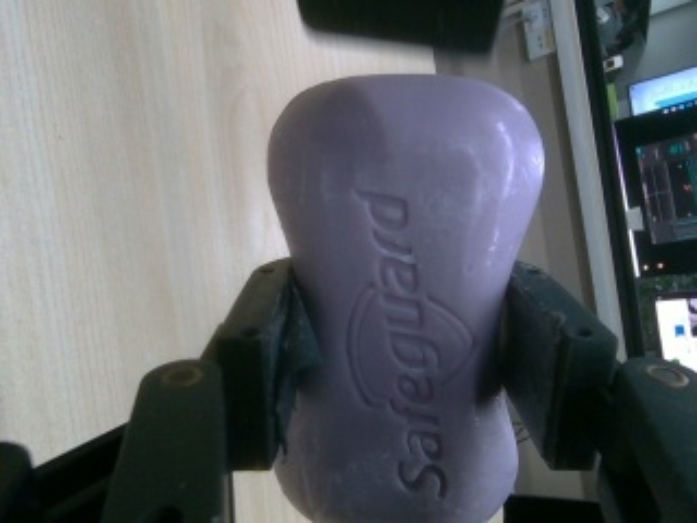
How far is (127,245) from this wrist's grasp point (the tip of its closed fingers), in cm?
12.5

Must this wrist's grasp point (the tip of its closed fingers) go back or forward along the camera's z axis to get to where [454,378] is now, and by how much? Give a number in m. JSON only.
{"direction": "back", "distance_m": 0.037}

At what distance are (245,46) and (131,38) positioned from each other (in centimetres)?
7.6

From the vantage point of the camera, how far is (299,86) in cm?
30.6

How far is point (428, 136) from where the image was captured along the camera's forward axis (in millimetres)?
71

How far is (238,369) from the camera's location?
0.066 meters

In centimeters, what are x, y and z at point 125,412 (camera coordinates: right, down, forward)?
(-8.5, 5.7, 17.9)

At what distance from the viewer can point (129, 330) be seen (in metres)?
0.185

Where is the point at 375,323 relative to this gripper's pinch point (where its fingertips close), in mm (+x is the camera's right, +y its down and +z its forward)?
(-5, 1, -38)

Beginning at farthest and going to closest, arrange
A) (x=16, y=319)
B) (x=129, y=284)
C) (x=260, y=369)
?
1. (x=129, y=284)
2. (x=16, y=319)
3. (x=260, y=369)

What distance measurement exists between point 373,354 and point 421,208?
2.4cm

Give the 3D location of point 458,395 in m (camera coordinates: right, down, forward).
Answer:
(0.018, 0.021, 0.075)

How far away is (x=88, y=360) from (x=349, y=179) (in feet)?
0.471

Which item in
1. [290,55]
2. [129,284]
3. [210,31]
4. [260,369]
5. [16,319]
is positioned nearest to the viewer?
[260,369]

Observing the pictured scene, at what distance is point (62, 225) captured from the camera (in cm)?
16.8

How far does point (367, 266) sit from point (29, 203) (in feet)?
0.467

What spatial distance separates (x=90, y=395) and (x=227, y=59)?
0.178 m

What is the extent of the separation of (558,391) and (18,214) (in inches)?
6.67

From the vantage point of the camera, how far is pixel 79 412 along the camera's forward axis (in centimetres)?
16.4

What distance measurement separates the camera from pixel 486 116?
2.85 inches

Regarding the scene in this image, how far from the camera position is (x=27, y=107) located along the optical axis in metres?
0.163

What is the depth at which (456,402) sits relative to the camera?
7.5 centimetres

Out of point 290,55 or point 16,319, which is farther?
point 290,55

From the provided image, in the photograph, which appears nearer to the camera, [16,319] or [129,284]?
[16,319]

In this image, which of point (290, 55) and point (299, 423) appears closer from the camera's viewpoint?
point (299, 423)

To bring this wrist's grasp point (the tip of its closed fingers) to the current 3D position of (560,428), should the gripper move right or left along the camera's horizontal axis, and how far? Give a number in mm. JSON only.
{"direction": "right", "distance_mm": 21}

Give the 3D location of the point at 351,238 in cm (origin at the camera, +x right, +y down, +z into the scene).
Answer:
(0.1, -0.4, 7.3)
